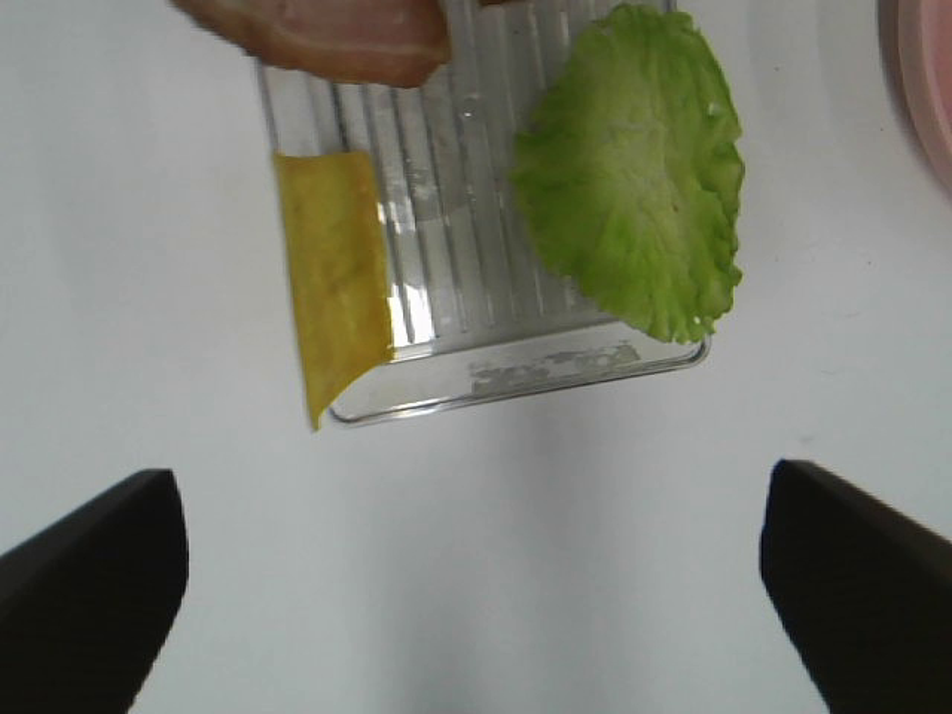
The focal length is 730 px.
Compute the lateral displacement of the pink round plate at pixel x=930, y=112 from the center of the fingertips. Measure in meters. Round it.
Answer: right 0.16 m
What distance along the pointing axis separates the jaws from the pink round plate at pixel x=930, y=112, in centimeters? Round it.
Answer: roughly 16 cm
